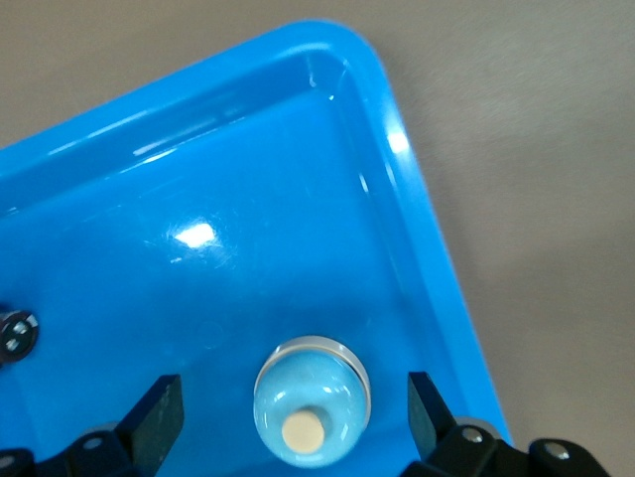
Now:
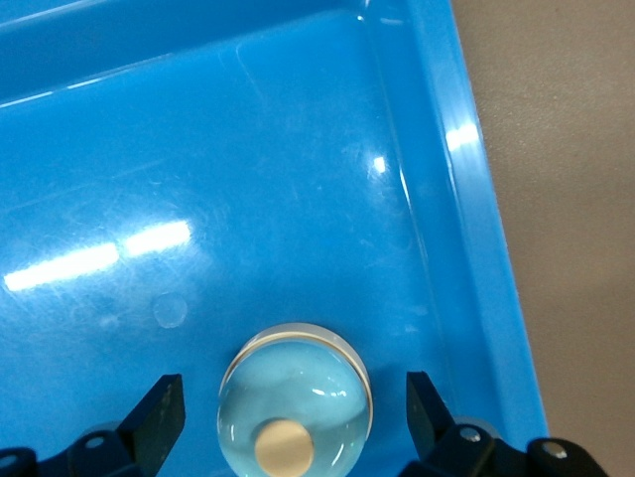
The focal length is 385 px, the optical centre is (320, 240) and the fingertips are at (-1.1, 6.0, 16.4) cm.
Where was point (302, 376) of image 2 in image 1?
[313, 378]
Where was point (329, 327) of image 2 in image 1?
[333, 337]
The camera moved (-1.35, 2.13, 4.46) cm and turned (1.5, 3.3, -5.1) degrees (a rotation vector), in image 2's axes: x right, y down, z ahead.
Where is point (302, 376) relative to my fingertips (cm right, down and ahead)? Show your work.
Match in image 1: (313, 378)
Lens distortion: small
With the camera's turn undone = (313, 378) rotated by (-1.5, -3.3, 5.1) degrees = (278, 388)
Disparity in x = 278 − 302 = -24 px
Pixels from centre = 278 − 320 = -42 px
Depth = (focal length × move right − pixels from centre × move ahead) / disparity = (385 × (-1.35) − (-42) × 4.46) / (-24) = (-519.75 − (-187.32)) / (-24) = -332.43 / (-24) = 13.9 cm
Right of the camera = (x − centre x) × depth / focal length = (302 − 320) × 13.9 / 385 = -0.6 cm
Down from the camera = (y − centre y) × depth / focal length = (376 − 240) × 13.9 / 385 = 4.9 cm
Offset = (right, down, depth) − fingertips = (-0.6, 4.9, 13.9) − (-1.1, 6.0, 16.4) = (0.5, -1.1, -2.5) cm
Between the fingers? maybe
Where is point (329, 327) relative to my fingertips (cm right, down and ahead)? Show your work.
Match in image 1: (333, 337)
Lens distortion: small
With the camera's turn undone = (333, 337) rotated by (-1.5, -3.3, 5.1) degrees = (302, 348)
Disparity in x = 302 − 329 = -27 px
Pixels from centre = 302 − 320 = -18 px
Depth = (focal length × move right − pixels from centre × move ahead) / disparity = (385 × (-1.35) − (-18) × 4.46) / (-27) = (-519.75 − (-80.28)) / (-27) = -439.47 / (-27) = 16.3 cm
Right of the camera = (x − centre x) × depth / focal length = (329 − 320) × 16.3 / 385 = 0.4 cm
Down from the camera = (y − centre y) × depth / focal length = (327 − 240) × 16.3 / 385 = 3.7 cm
Offset = (right, down, depth) − fingertips = (0.4, 3.7, 16.3) − (-1.1, 6.0, 16.4) = (1.5, -2.3, -0.1) cm
Between the fingers? no
